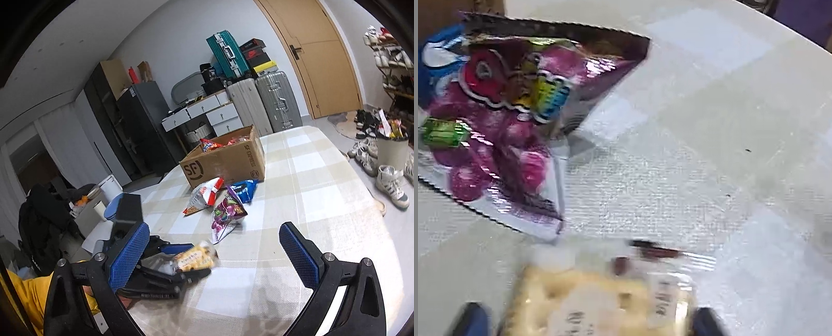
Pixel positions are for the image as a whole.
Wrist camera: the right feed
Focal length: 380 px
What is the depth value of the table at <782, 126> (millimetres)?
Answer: approx. 232mm
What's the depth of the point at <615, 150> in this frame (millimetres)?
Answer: approx. 202mm
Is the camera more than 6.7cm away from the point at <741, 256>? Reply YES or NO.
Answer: YES
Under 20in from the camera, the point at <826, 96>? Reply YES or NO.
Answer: YES
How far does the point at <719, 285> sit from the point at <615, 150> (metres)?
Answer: approx. 0.091m
